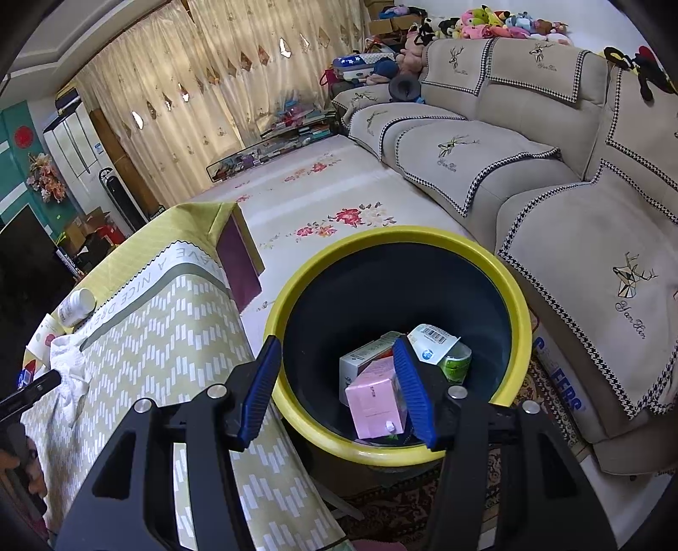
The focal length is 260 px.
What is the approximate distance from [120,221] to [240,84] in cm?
179.3

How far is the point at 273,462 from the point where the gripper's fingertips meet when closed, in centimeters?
10.2

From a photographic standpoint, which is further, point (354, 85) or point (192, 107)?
point (192, 107)

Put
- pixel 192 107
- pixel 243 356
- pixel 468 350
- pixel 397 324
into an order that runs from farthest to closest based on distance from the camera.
pixel 192 107, pixel 397 324, pixel 468 350, pixel 243 356

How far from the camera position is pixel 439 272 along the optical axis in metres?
0.28

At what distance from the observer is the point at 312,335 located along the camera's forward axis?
287mm

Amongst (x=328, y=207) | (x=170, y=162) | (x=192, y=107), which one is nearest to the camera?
(x=328, y=207)

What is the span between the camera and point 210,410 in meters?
0.06

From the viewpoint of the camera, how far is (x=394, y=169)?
1335mm

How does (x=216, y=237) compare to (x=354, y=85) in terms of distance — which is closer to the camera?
(x=216, y=237)

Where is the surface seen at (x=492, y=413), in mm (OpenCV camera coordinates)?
(50, 43, 65)

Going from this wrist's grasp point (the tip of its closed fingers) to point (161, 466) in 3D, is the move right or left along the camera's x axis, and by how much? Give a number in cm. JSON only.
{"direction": "left", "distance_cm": 5.2}

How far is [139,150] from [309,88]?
1.92 metres

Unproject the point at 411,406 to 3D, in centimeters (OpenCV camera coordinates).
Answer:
(2.7, 4.6, 8.3)

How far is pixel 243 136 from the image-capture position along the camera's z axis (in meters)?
2.36

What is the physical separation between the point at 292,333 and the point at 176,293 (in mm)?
131

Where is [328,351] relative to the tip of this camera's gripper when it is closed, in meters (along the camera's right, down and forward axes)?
(-0.011, 0.055, 0.187)

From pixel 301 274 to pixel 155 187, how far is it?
2.97 metres

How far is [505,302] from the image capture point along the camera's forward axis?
0.650ft

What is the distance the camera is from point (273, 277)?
1029mm

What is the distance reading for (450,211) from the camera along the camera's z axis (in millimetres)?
945

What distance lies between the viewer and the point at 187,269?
0.26 meters

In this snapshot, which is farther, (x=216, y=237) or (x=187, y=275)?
(x=216, y=237)

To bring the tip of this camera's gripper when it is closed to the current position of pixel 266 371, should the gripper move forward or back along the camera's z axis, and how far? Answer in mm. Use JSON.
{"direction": "back", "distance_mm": 35}

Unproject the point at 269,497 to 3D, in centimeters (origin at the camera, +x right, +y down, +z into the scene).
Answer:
(-4.2, 13.6, 11.4)

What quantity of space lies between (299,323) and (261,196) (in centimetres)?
153.6

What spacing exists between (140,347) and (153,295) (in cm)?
7.1
